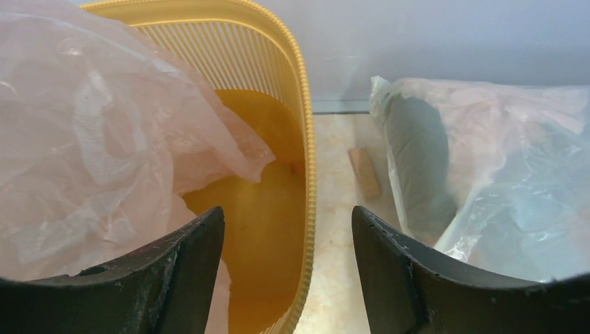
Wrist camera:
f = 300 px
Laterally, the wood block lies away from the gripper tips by 109 millimetres right.
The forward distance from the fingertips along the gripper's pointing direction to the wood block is 206 millimetres.
